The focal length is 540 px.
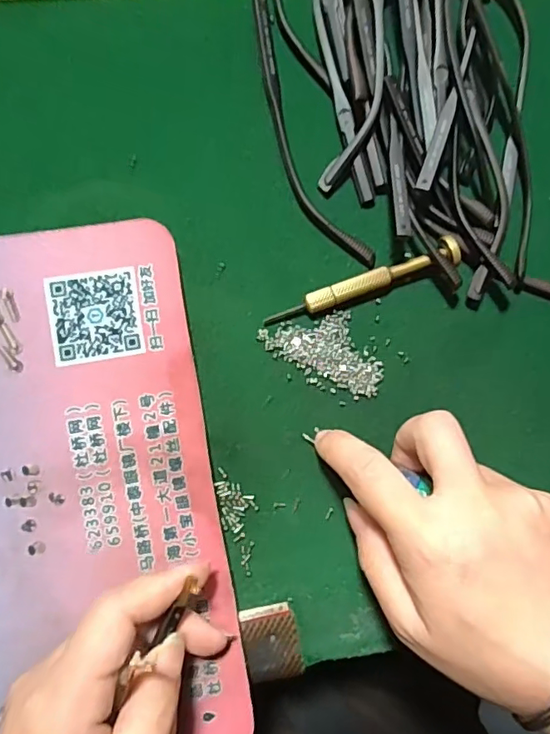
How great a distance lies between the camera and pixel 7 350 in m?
0.237

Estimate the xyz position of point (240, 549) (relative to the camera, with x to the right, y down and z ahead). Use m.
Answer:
(-0.016, 0.083, 0.246)

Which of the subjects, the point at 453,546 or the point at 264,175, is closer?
the point at 453,546

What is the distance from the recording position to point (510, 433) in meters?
0.262

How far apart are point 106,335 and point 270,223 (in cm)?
9.1

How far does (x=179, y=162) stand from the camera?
25.1cm

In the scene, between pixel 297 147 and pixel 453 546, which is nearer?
pixel 453 546

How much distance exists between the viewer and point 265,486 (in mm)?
248

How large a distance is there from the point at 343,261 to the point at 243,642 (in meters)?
0.180

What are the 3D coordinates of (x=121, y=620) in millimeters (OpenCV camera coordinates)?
(-55, 91, 194)

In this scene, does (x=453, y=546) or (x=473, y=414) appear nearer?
(x=453, y=546)

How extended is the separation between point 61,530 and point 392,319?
177 millimetres

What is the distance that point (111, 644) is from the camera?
0.624 feet

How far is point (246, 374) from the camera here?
0.251m

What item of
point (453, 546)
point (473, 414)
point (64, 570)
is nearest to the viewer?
point (453, 546)

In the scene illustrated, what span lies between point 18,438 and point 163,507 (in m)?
0.069

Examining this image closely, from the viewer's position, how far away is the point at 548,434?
0.868ft

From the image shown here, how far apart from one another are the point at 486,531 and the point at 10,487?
19.4 centimetres

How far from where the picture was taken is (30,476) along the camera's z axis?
236mm

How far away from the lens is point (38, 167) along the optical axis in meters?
0.241

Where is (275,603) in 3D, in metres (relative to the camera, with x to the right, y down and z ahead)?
(0.000, 0.108, 0.246)

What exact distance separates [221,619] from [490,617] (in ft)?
0.372

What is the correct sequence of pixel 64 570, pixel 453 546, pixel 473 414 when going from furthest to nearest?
pixel 473 414
pixel 64 570
pixel 453 546
